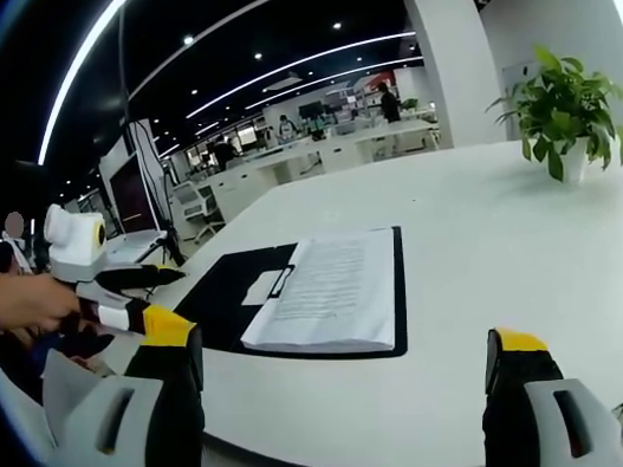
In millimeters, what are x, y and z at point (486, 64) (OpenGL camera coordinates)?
(1874, 1879, -1764)

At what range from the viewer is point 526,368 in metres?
0.050

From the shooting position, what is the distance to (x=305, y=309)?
1.172 feet

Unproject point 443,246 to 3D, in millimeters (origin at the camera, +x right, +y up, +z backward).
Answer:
(232, -25, -395)

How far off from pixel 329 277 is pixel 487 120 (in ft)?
9.475

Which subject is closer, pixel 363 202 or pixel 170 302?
pixel 170 302

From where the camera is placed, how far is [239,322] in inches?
15.73

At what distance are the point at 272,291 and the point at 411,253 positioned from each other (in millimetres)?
260

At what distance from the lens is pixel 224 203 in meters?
3.011

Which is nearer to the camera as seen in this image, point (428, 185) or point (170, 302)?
point (170, 302)

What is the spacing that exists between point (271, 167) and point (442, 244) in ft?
9.397

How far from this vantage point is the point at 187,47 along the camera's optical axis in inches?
88.51

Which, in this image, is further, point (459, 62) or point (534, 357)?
point (459, 62)

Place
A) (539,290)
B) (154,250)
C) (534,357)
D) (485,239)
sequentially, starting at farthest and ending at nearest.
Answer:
(154,250), (485,239), (539,290), (534,357)

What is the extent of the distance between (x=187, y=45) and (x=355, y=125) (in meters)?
2.923

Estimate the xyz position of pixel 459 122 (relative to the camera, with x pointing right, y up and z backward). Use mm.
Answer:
(1603, 1230, -2202)

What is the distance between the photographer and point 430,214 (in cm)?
51.4

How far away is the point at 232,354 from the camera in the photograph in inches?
13.19

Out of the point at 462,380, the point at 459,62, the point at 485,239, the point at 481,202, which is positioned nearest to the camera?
the point at 462,380

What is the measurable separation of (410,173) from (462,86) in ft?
7.242

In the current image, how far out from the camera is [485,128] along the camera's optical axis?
84.04 inches

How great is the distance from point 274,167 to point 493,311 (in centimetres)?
318.8

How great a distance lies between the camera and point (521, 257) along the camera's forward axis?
28.5 cm
